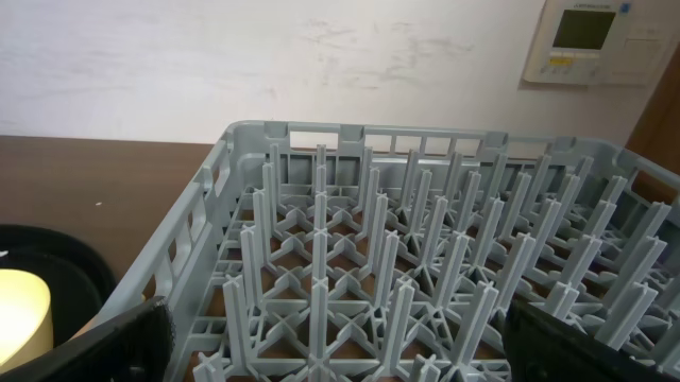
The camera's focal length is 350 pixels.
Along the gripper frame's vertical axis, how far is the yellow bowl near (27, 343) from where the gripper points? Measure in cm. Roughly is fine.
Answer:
down by 10 centimeters
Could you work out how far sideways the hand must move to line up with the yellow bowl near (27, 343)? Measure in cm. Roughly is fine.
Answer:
left by 19 centimeters
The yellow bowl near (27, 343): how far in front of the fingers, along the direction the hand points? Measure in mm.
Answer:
around 79 millimeters
